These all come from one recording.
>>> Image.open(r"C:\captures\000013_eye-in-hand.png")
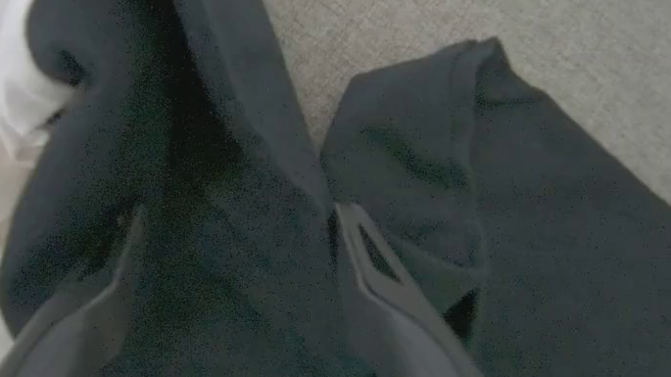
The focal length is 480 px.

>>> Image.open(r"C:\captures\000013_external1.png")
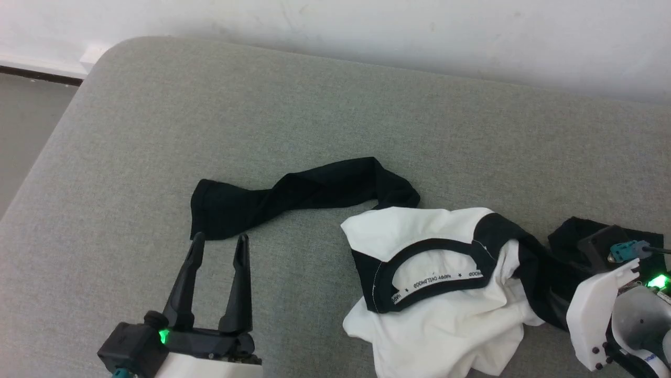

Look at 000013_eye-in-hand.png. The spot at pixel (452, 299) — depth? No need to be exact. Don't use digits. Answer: Fourteen centimetres
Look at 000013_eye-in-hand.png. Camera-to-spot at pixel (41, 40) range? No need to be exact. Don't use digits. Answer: Eight centimetres
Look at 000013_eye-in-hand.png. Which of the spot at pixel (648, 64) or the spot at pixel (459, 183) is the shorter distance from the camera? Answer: The spot at pixel (459, 183)
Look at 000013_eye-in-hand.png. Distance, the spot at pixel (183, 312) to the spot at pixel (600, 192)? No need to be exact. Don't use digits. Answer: Thirteen centimetres
